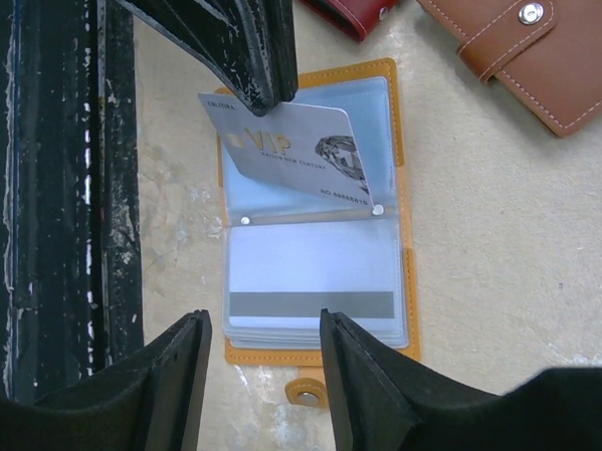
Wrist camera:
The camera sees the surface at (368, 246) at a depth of 22.0 centimetres.
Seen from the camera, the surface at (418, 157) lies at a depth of 23.1 centimetres.
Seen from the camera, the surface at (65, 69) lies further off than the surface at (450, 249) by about 6.7 centimetres.
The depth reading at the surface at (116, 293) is 28.2 centimetres.
